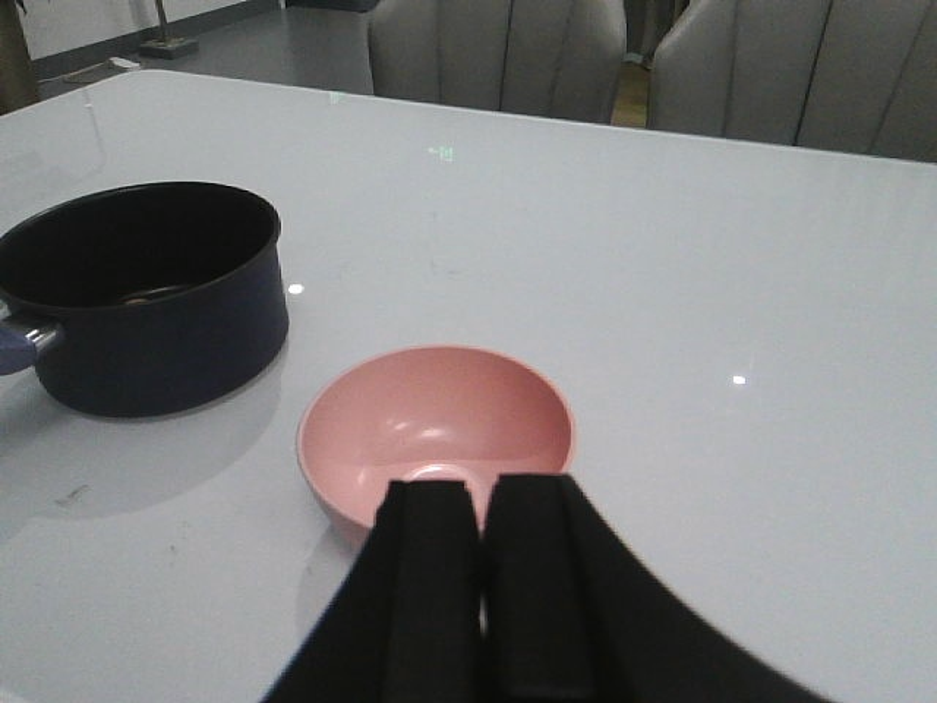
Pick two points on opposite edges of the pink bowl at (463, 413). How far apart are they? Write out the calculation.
True span ≈ 13.4 cm
Opposite edges: (299, 459), (571, 417)
Span in pixels = √((571 - 299)² + (459 - 417)²) = 275 px
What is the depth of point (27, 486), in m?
0.402
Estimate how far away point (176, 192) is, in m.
0.518
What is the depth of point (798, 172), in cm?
75.0
